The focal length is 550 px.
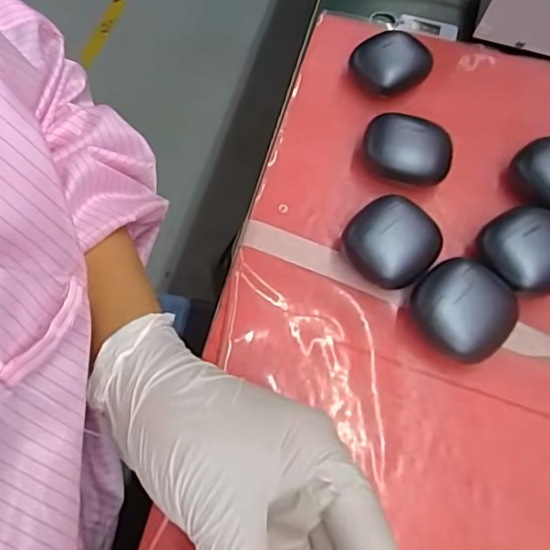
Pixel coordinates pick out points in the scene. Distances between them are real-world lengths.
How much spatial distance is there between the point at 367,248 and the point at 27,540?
22.8cm

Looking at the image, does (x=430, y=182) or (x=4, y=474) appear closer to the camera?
(x=4, y=474)

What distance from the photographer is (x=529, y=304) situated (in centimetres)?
36.7

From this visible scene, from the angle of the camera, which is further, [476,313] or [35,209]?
[476,313]

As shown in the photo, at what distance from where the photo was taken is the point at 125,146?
0.30m

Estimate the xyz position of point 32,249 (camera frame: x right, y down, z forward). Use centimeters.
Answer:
(-8.9, -1.0, 19.2)

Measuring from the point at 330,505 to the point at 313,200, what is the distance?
20.8 cm

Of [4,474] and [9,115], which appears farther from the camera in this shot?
[4,474]

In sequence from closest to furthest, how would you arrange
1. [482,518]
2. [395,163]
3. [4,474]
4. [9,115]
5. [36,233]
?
[9,115] → [36,233] → [4,474] → [482,518] → [395,163]

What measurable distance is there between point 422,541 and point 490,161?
0.790 ft

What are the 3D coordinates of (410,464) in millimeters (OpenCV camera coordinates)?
(66, 93, 339)

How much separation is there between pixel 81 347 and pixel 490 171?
12.31 inches

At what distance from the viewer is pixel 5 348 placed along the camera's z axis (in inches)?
8.01

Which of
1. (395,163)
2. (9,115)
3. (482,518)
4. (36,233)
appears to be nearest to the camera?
(9,115)

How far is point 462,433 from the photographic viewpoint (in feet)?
1.14

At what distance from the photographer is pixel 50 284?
201mm

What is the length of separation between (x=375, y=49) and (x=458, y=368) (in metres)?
0.22

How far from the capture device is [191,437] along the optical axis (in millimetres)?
218

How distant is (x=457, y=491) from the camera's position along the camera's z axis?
0.34m

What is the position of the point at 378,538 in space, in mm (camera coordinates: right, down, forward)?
(31, 83, 220)

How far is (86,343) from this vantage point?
229mm

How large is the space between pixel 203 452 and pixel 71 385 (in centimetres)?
5.9

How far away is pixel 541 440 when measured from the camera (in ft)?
1.15
